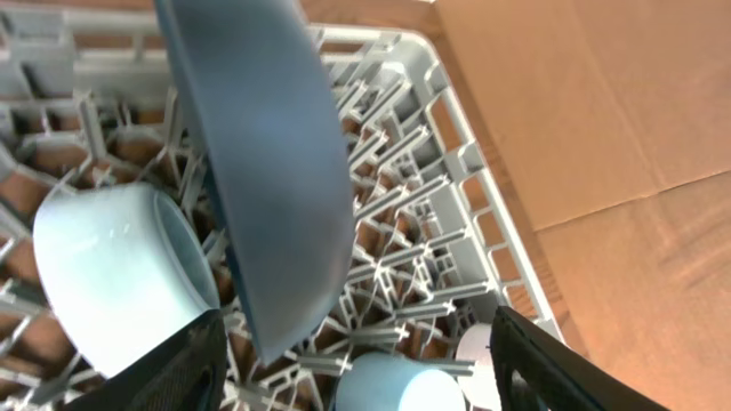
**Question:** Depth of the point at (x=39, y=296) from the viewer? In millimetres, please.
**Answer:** I'd say 247 mm.

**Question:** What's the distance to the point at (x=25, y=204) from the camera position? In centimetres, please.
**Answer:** Estimated at 25.8 cm.

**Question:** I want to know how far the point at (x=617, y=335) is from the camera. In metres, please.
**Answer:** Maybe 0.481 m.

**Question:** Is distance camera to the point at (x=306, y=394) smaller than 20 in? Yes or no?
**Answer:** Yes

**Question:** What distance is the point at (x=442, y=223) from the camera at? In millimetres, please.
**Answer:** Depth: 420 mm.

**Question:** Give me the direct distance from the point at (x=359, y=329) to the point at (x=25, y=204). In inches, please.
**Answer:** Best guess: 10.7 in.

